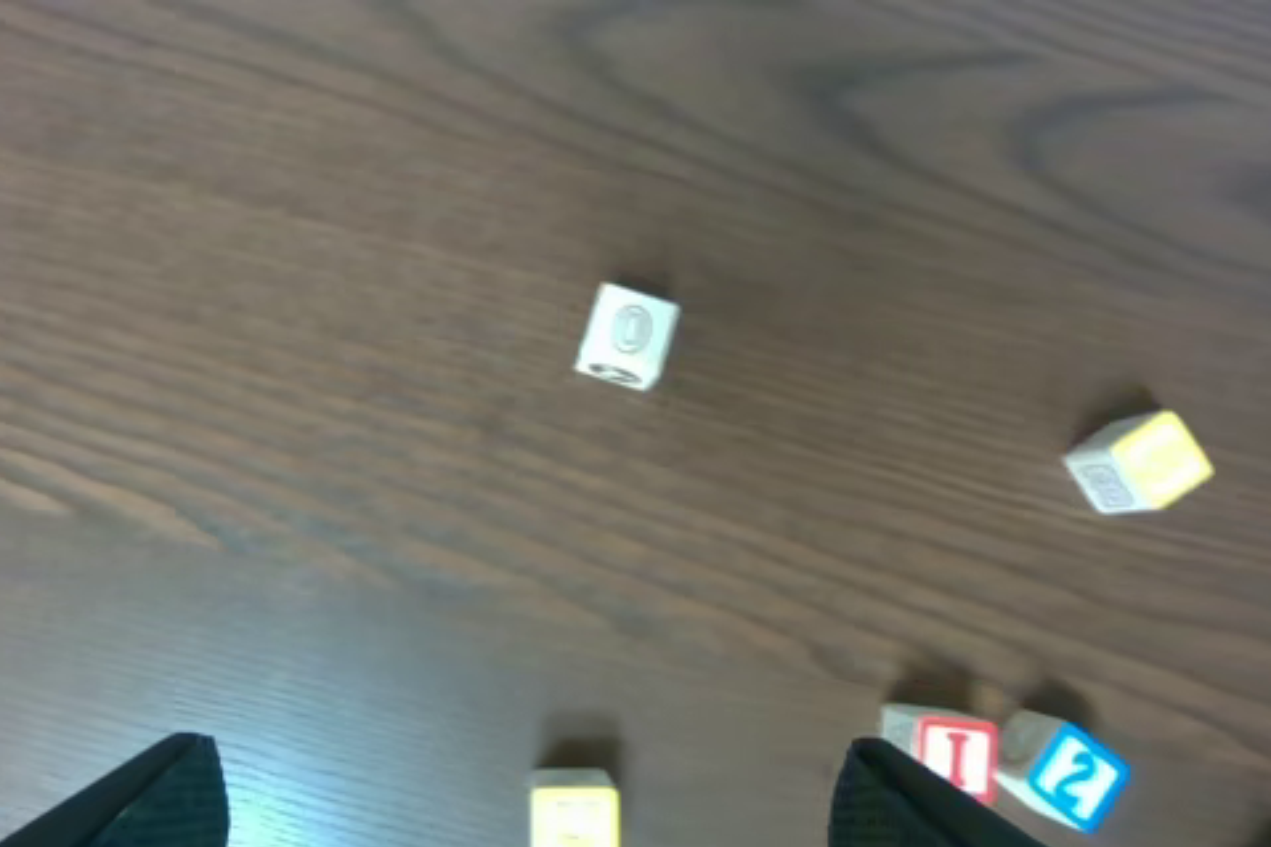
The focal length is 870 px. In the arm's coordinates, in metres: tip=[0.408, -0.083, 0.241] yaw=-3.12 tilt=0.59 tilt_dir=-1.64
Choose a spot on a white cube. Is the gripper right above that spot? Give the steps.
White cube: at (1060, 771)
Spot straight below the gripper: (478, 647)
Gap right in the image ≈ 0.214 m
Gap up in the image ≈ -0.043 m
Image right, in the arm's axes = (cos(yaw), sin(yaw)) = (cos(-3.12), sin(-3.12)) = (-1.000, -0.022)
Image up, in the arm's axes = (-sin(yaw), cos(yaw)) = (0.022, -1.000)
Move = gap right × image right + gap up × image up = 0.214 × (-1.000, -0.022) + (-0.043) × (0.022, -1.000) = (-0.215, 0.038) m
Goal = tip + move = (0.408, -0.083) + (-0.215, 0.038) = (0.193, -0.045) m
Distance to move = √((-0.215)² + 0.038²) = 0.218 m
Lined up (within 0.02 m)? 0.218 ≥ 0.02, so no
